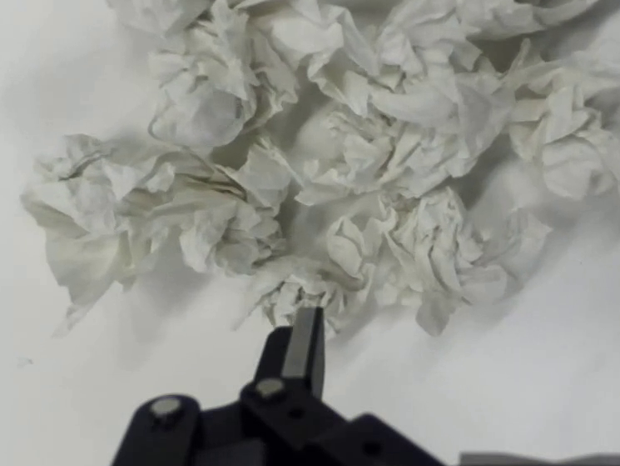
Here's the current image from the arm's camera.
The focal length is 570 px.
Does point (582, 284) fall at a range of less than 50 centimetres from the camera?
yes
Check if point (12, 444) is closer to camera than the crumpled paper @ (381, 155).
no
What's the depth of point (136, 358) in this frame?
roughly 25.6 centimetres
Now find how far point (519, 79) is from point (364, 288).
roughly 10.0 centimetres
